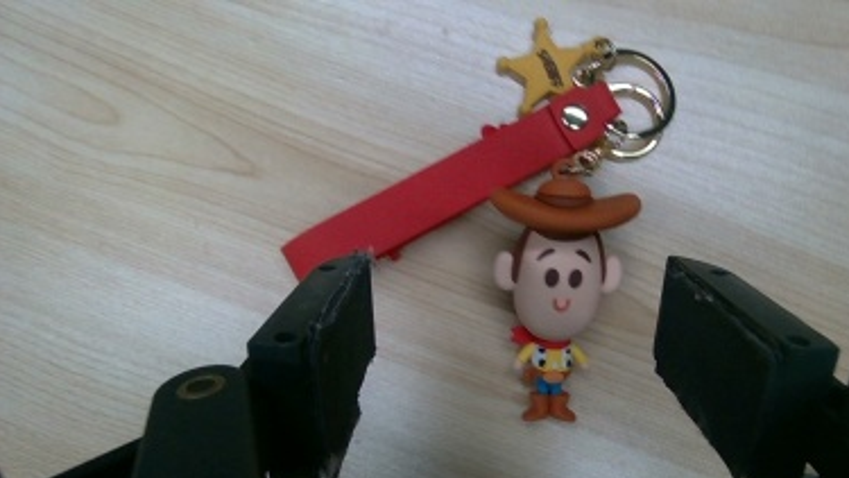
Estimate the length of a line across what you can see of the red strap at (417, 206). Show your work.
True size ≈ 10.7 cm
Edge pixels: (294, 273), (615, 100)
Apparent size = √((615 − 294)² + (273 − 100)²) = 365 px
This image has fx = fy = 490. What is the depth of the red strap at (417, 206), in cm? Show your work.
Distance from the camera = focal length × true size / apparent size = 490 × 10.7 / 365 = 14.4 cm
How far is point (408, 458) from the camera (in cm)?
15.6
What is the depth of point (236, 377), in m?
0.070
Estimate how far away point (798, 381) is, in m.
0.069
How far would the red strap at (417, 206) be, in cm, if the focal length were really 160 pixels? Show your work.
Distance from the camera = focal length × true size / apparent size = 160 × 10.7 / 365 = 4.7 cm
